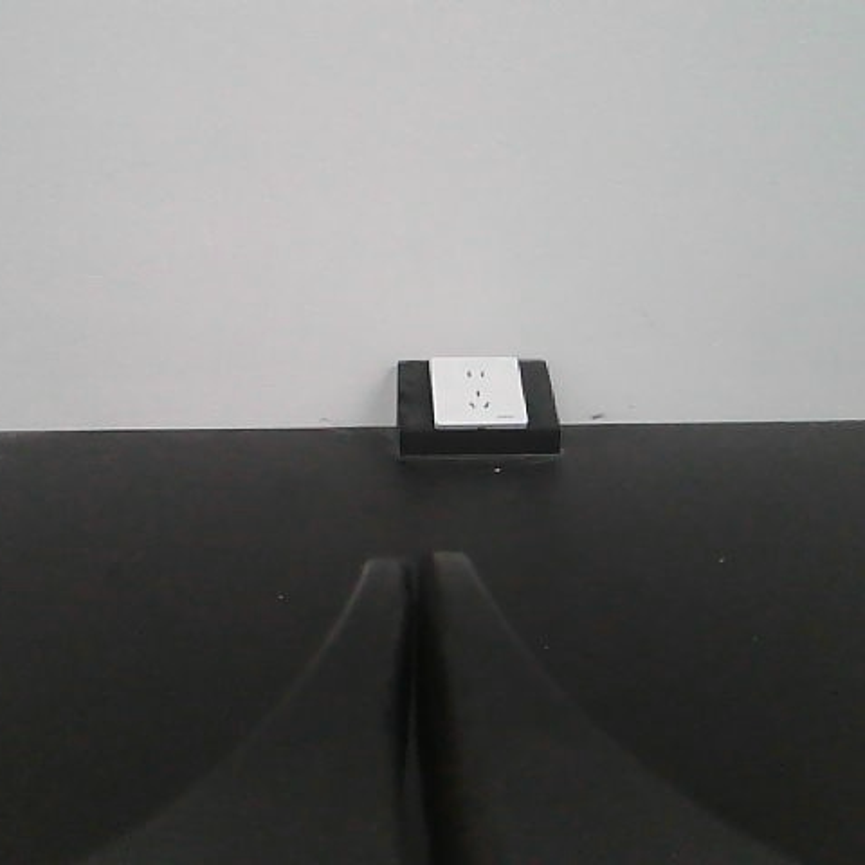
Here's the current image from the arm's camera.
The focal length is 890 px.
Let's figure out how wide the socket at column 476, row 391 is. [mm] 84 millimetres.
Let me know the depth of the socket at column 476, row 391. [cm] 82 centimetres.
